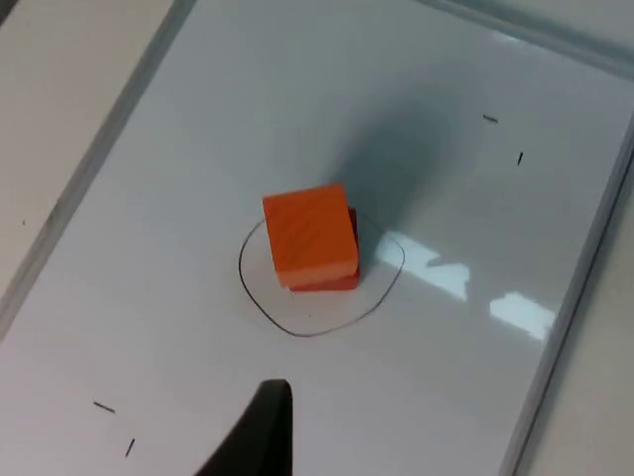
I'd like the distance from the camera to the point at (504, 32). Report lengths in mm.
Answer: 505 mm or so.
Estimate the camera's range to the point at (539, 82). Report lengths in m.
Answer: It's about 0.488 m away.
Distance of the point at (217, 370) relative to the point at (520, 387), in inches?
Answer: The distance is about 8.5 in.
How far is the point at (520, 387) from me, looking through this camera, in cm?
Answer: The depth is 43.0 cm.
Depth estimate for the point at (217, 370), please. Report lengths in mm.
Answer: Maybe 438 mm.
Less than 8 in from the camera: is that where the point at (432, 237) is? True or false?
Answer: false
